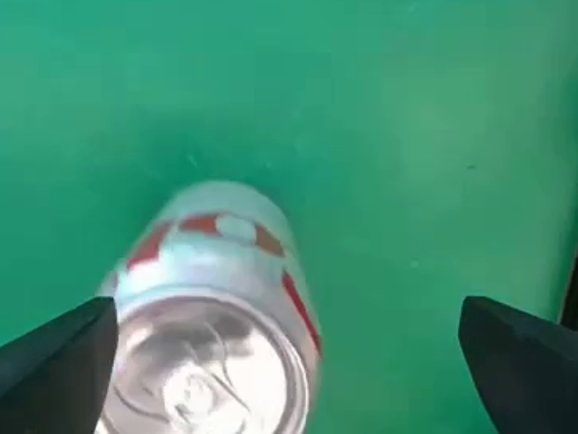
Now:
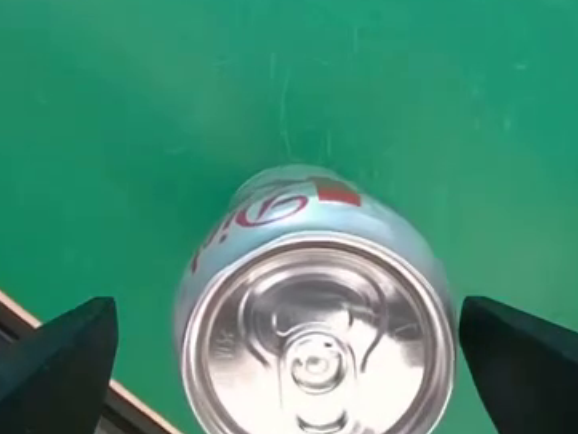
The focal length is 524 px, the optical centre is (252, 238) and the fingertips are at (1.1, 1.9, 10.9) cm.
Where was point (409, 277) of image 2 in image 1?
[238, 304]
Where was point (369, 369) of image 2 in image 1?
[236, 384]
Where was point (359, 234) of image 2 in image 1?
[188, 283]
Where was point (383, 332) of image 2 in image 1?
[226, 355]
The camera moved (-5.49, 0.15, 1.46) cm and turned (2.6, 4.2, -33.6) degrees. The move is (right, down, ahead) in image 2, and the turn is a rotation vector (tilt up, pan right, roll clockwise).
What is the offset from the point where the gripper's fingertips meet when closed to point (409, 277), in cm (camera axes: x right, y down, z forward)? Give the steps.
Same point in image 1: (238, 304)
Lens distortion: small
Corrected for the turn = (238, 304) rotated by (-2.6, -4.2, 33.6) degrees = (160, 297)
Parallax in x = 160 - 409 = -249 px
Pixels from centre = 160 - 252 = -92 px
Depth = (focal length * move right - pixels from centre * move ahead) / parallax = (524 * (-5.49) - (-92) * 1.46) / (-249) = (-2876.76 - (-134.32)) / (-249) = -2742.44 / (-249) = 11.0 cm
Right of the camera = (x - centre x) * depth / focal length = (409 - 252) * 11.0 / 524 = 3.3 cm
Down from the camera = (y - centre y) * depth / focal length = (277 - 238) * 11.0 / 524 = 0.8 cm
Offset = (right, down, depth) - fingertips = (3.3, 0.8, 11.0) - (1.1, 1.9, 10.9) = (2.2, -1.1, 0.1) cm
Between the fingers? maybe
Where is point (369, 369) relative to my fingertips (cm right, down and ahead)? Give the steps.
Same point in image 1: (236, 384)
Lens distortion: small
Corrected for the turn = (236, 384) rotated by (-2.6, -4.2, 33.6) degrees = (112, 365)
Parallax in x = 112 - 369 = -257 px
Pixels from centre = 112 - 252 = -140 px
Depth = (focal length * move right - pixels from centre * move ahead) / parallax = (524 * (-5.49) - (-140) * 1.46) / (-257) = (-2876.76 - (-204.4)) / (-257) = -2672.36 / (-257) = 10.4 cm
Right of the camera = (x - centre x) * depth / focal length = (369 - 252) * 10.4 / 524 = 2.3 cm
Down from the camera = (y - centre y) * depth / focal length = (369 - 238) * 10.4 / 524 = 2.6 cm
Offset = (right, down, depth) - fingertips = (2.3, 2.6, 10.4) - (1.1, 1.9, 10.9) = (1.2, 0.7, -0.5) cm
Between the fingers? yes
